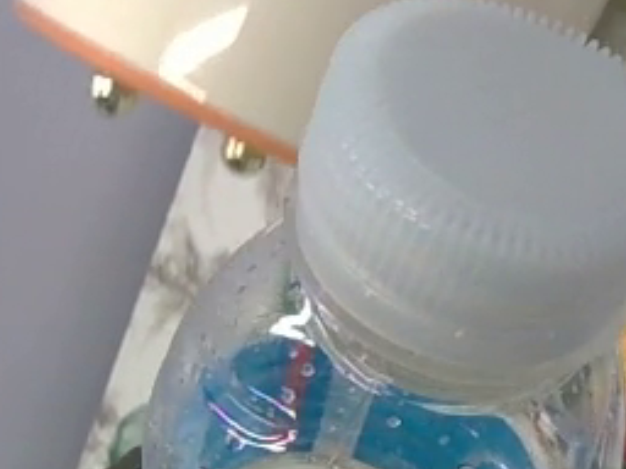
1. Looking at this photo, is the spot at pixel (416, 396) or the spot at pixel (130, 396) farther from where the picture was taken?
spot at pixel (130, 396)
2. Using depth, how far is the spot at pixel (130, 396) from the spot at pixel (301, 465), in millimeters? Number only.
736
3. Which is more close to camera, the spot at pixel (86, 84) or the spot at pixel (301, 465)?
spot at pixel (301, 465)
4. What's the spatial distance between the spot at pixel (86, 84) and the spot at pixel (431, 335), in millimeters? Number only.
783
5. I'd like the distance from the camera to the spot at pixel (431, 335). (in millimeters) Number only.
93
